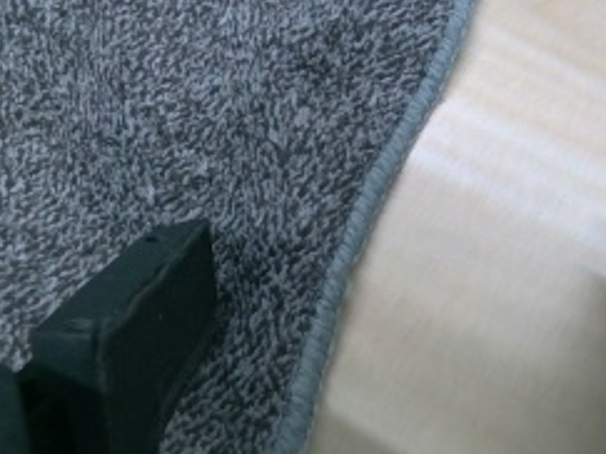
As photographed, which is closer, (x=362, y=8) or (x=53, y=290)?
(x=53, y=290)

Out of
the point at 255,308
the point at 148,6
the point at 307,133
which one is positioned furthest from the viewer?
the point at 148,6

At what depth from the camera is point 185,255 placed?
8.5 cm

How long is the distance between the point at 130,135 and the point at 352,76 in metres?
0.05

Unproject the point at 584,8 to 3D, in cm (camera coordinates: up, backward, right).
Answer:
(5.4, -12.4, 7.0)

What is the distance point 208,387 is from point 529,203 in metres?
0.07

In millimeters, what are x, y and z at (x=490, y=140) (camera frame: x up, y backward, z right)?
(19, -115, 41)

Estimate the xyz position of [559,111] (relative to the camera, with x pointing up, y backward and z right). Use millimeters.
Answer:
(26, -115, 58)

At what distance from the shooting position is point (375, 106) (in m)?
0.12

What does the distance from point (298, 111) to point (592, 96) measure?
0.07 meters

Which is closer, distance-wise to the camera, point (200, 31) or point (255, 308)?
point (255, 308)

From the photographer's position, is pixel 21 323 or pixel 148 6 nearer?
pixel 21 323

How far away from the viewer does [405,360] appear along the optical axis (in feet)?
0.33

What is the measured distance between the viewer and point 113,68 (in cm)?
13.6

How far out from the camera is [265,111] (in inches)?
4.96

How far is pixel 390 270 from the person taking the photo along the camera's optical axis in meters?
0.11

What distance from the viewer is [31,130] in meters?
0.12

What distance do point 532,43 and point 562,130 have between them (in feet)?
0.08

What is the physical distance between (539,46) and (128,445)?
0.12 m

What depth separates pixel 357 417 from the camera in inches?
3.90

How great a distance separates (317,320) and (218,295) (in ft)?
0.07

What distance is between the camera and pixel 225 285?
0.10 metres

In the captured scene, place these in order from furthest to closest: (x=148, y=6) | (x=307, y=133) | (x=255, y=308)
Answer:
(x=148, y=6), (x=307, y=133), (x=255, y=308)
